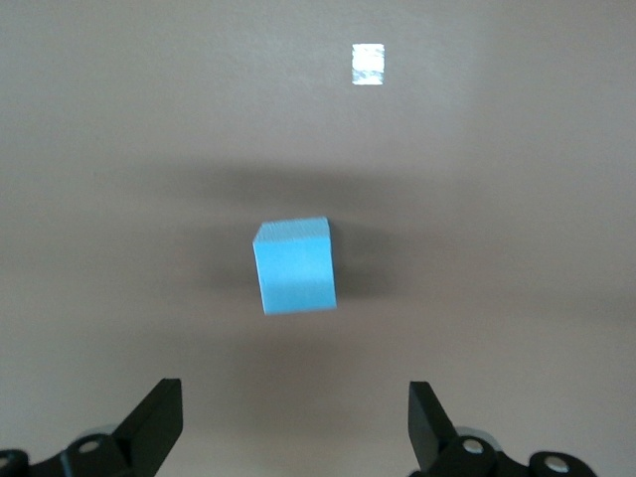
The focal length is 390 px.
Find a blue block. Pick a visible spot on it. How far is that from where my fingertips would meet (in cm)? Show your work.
Where the fingertips would meet: at (296, 388), depth ≈ 16.4 cm
Blue block: at (292, 248), depth ≈ 29.2 cm
Ahead = object depth - fingertip depth = 29.2 - 16.4 = 12.8 cm
Right of the fingertips ≈ -1.1 cm
Down from the fingertips ≈ -5.8 cm
Total distance = √(ahead² + right² + down²) = √(12.8² + (-1.1)² + (-5.8)²) = 14.1 cm
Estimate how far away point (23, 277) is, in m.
0.367
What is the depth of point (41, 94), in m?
0.315
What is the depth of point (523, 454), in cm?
43.9
